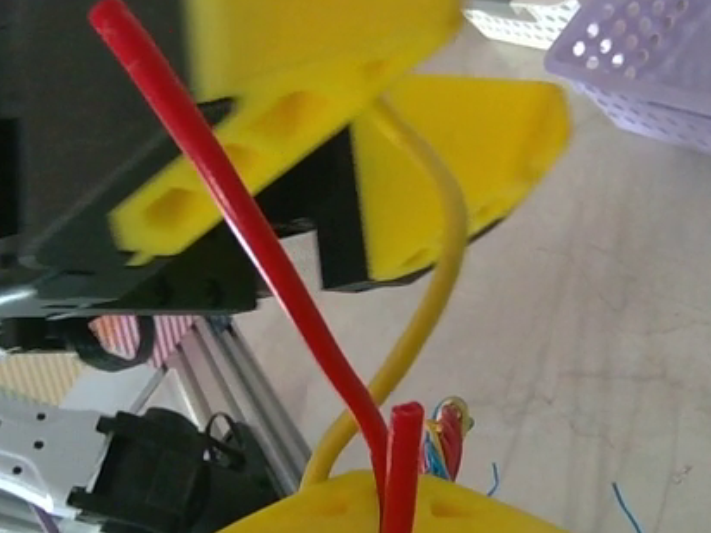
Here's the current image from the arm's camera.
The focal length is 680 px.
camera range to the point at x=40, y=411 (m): 0.45
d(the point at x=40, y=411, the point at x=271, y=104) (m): 0.42
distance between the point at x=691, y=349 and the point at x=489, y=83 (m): 0.26
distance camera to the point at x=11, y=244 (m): 0.11
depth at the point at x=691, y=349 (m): 0.35
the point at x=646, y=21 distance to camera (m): 0.44
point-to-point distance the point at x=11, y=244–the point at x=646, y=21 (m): 0.45
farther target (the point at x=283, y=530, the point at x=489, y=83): point at x=489, y=83
